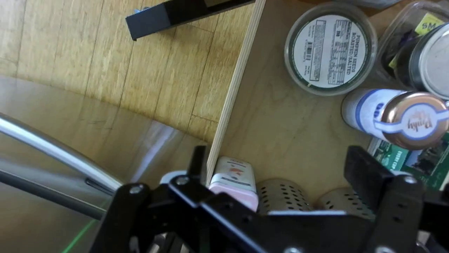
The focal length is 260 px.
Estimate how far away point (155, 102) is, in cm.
100.8
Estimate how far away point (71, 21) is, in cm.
96.6
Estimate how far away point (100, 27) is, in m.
0.963
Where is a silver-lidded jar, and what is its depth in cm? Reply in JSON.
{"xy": [434, 61], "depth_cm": 28.4}
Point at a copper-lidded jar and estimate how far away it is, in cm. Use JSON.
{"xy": [415, 119], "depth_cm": 29.4}
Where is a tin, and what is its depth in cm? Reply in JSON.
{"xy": [330, 51], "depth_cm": 34.4}
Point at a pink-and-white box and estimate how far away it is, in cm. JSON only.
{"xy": [235, 181], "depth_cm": 34.4}
